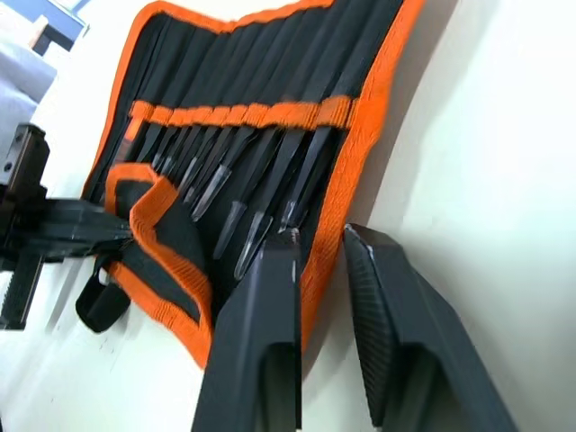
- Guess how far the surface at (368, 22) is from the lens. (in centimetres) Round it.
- The depth is 12 centimetres.
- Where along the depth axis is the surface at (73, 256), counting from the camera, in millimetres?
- Roughly 196 millimetres.
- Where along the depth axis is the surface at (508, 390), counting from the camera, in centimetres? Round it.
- 7 centimetres.
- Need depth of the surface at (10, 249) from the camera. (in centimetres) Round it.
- Close to 19 centimetres.
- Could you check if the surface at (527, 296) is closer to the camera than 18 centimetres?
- yes
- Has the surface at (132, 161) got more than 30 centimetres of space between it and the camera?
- no
